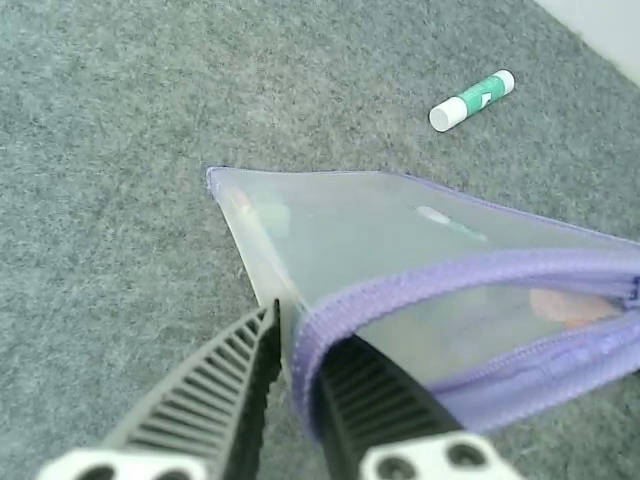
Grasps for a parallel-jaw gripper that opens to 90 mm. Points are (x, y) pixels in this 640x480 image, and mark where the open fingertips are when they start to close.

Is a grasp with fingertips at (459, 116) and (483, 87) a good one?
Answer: No

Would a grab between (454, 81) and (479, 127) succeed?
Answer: Yes

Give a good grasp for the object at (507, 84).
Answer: [[459, 80], [484, 122]]

